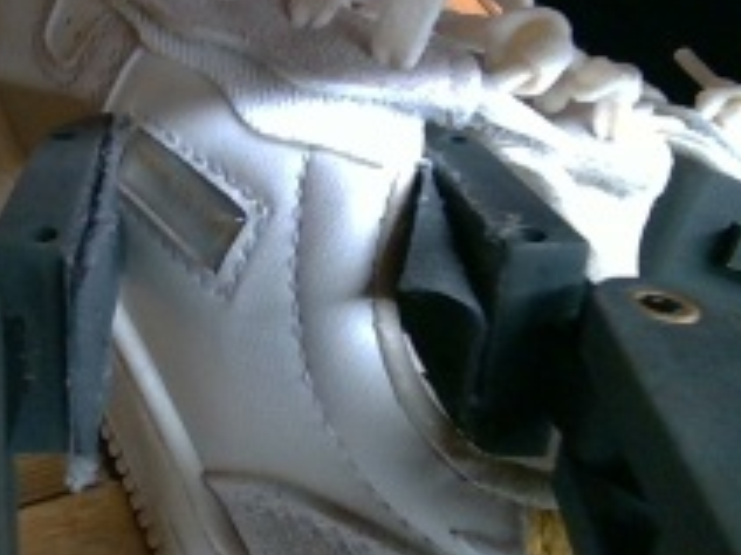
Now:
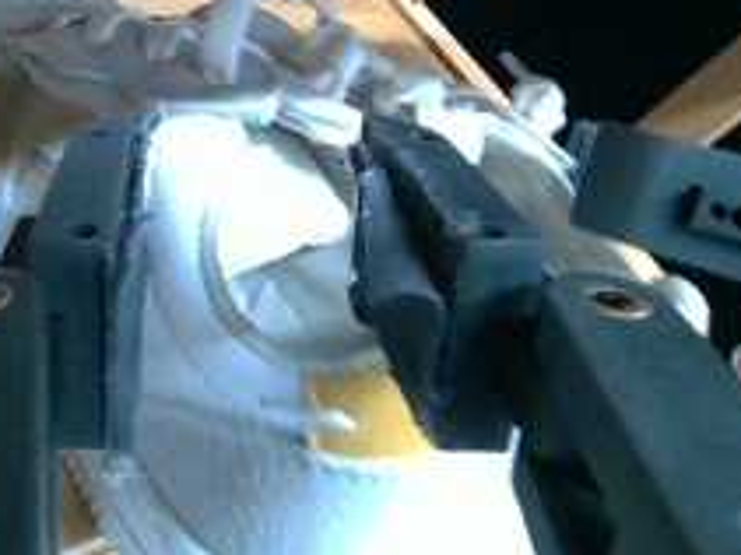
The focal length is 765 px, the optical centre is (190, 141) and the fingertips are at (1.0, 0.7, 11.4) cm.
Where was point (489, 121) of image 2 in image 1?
[672, 127]
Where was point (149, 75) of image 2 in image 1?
[297, 45]
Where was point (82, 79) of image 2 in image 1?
[206, 41]
